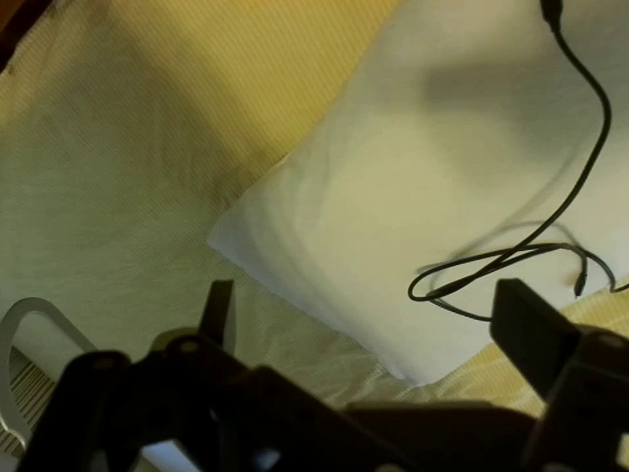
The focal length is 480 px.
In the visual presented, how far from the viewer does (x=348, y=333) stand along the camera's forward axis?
703 millimetres

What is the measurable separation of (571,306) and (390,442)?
76.6 cm

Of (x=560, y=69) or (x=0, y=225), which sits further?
(x=0, y=225)

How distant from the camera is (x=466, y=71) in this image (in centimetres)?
43.5

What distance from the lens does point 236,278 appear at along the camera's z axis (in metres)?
0.874

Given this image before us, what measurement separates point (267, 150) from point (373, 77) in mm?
264

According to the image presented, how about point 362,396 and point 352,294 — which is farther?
point 362,396

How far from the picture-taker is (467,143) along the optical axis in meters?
0.466

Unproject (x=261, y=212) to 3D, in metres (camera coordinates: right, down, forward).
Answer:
(-0.070, -0.031, 0.622)

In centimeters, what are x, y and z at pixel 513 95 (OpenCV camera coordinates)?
(17.1, -12.2, 43.3)

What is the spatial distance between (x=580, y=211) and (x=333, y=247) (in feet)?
0.829

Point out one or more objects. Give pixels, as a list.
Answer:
- cable (580, 185)

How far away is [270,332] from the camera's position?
942 mm

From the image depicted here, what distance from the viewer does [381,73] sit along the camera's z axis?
0.475 m

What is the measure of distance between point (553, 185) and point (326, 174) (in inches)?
8.72

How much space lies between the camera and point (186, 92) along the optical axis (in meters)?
0.682

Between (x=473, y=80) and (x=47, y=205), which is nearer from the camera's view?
(x=473, y=80)

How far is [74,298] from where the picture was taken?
3.220 ft
